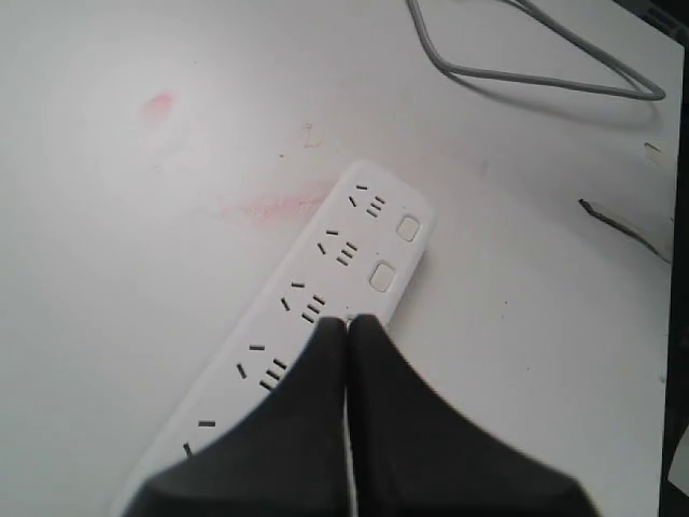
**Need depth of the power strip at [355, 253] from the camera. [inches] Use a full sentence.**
The camera is separated from the power strip at [355, 253] by 11.9 inches.

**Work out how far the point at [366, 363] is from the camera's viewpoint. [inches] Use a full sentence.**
Seen from the camera, the point at [366, 363] lies at a depth of 3.7 inches.

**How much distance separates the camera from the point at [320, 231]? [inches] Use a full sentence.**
Looking through the camera, the point at [320, 231] is about 11.9 inches away.

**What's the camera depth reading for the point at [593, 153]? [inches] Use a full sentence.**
Measured from the camera, the point at [593, 153] is 18.6 inches away.

